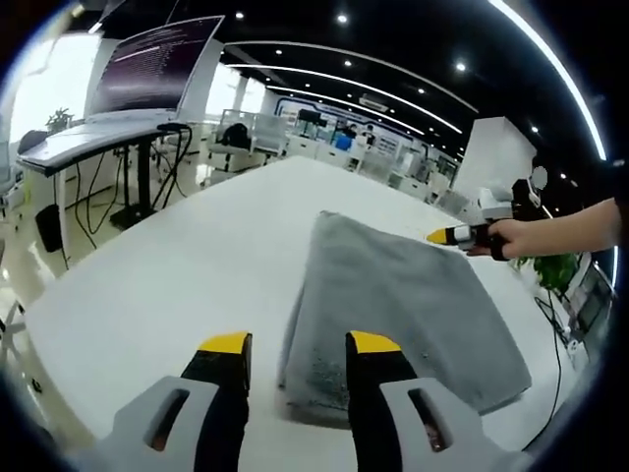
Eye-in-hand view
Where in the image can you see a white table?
(x=177, y=275)
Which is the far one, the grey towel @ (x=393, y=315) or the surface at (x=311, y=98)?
surface at (x=311, y=98)
